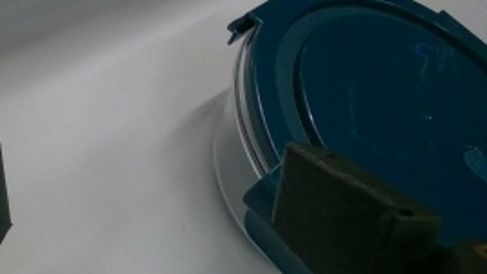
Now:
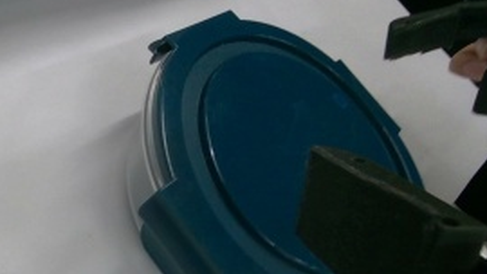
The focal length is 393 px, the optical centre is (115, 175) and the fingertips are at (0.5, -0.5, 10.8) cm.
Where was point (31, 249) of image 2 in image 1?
[124, 244]
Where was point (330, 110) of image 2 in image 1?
[438, 67]
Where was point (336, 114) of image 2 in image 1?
[444, 68]
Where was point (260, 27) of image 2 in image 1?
out of view
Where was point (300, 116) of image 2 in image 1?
[405, 78]
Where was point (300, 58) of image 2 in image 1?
[396, 15]
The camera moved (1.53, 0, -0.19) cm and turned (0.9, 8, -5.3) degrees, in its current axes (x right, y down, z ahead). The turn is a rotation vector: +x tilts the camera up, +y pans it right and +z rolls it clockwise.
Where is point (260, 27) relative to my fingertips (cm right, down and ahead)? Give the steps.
In image 1: out of view, so can't triangulate
Estimated depth ≈ 19.4 cm
Right of the camera = (x − centre x) × depth / focal length = (260 − 115) × 19.4 / 393 = 7.2 cm
Down from the camera = (y − centre y) × depth / focal length = (27 − 175) × 19.4 / 393 = -7.3 cm
Offset = (right, down, depth) − fingertips = (7.2, -7.3, 19.4) − (0.5, -0.5, 10.8) = (6.7, -6.8, 8.6) cm
Is that point where the fingertips would close? no
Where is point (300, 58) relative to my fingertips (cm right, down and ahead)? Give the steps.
In image 1: (396, 15)
Lens distortion: small
Without the rotation = (396, 15) rotated by (-0.9, -8, 5.3) degrees = (331, 57)
Parallax in x = 331 − 300 = 31 px
Pixels from centre = 331 − 115 = 216 px
Depth = (focal length × move right − pixels from centre × move ahead) / parallax = (393 × 1.53 − 216 × (-0.19)) / 31 = (601.29 − (-41.04)) / 31 = 642.33 / 31 = 20.7 cm
Right of the camera = (x − centre x) × depth / focal length = (300 − 115) × 20.7 / 393 = 9.7 cm
Down from the camera = (y − centre y) × depth / focal length = (58 − 175) × 20.7 / 393 = -6.2 cm
Offset = (right, down, depth) − fingertips = (9.7, -6.2, 20.7) − (0.5, -0.5, 10.8) = (9.2, -5.7, 9.9) cm
Is that point where the fingertips would close? no
